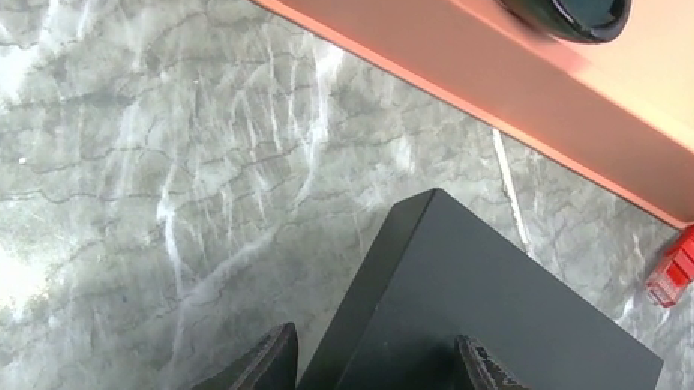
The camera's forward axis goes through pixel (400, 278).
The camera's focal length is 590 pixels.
Prompt: Estimate the camera-relative 3D coordinates of the red plug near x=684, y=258. Units: inches. Axes: x right, y down, z forward.
Response: (4.0, -0.3, 8.2)

